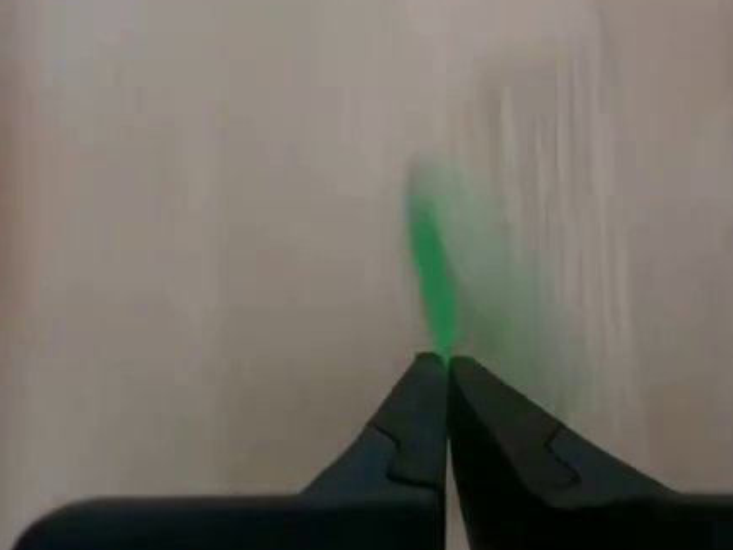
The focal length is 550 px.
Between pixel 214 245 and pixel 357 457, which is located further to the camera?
pixel 214 245

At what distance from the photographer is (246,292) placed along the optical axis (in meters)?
0.126

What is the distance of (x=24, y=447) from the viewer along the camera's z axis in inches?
4.86

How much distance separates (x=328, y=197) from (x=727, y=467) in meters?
0.105

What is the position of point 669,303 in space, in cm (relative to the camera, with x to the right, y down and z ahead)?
(6.8, 0.6, 11.9)

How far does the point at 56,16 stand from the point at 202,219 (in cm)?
6.5

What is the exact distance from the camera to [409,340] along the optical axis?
0.122m

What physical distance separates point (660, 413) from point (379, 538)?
0.339 feet

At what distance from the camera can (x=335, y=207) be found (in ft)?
0.419

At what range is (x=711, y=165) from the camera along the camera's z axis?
124mm

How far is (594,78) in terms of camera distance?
0.129 meters

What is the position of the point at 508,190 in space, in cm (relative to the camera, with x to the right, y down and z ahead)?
(3.3, -1.9, 12.6)

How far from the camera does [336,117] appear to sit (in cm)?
13.1

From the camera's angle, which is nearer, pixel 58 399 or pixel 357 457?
pixel 357 457

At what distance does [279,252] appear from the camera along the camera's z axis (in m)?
0.127

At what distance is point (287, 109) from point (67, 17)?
61 mm
